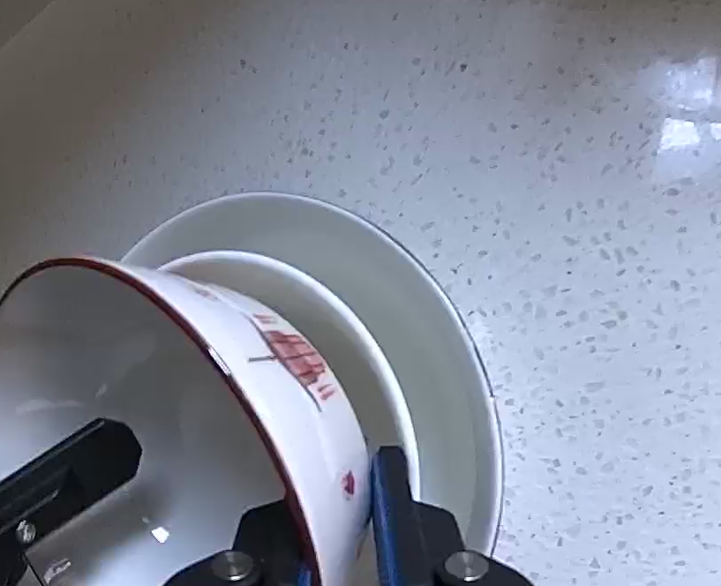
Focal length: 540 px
1. I'd like to know which is nearer the camera: pixel (449,205) or pixel (212,161).
pixel (449,205)
2. From the camera, how far is pixel (439,441)? Measure in centimetres. Digits only.
13.1
3. Tell me the distance between the white plate at pixel (429,331) and the tilted bowl at pixel (163,419). Measure in centimetres. Digits only.
7.6
4. Depth reading at pixel (153,567)? Measure in centimetres. Digits only.
13.3
5. is pixel (394,539) closer than 20 cm to the camera
yes
